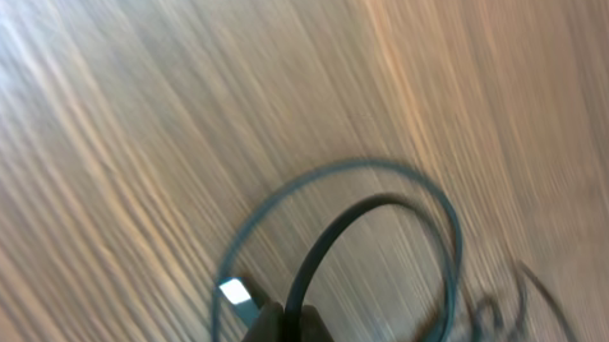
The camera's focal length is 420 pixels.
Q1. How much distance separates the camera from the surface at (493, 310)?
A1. 10.3 in

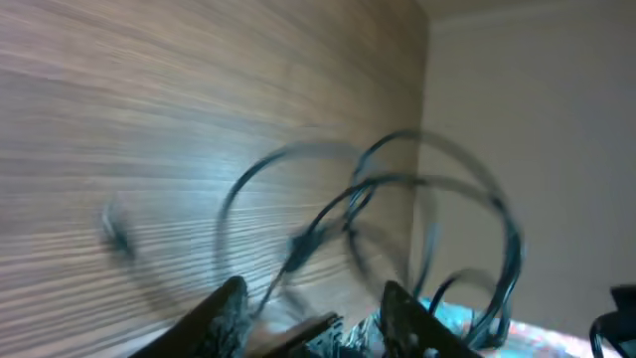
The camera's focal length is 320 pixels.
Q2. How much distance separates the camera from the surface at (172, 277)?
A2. 13.9 in

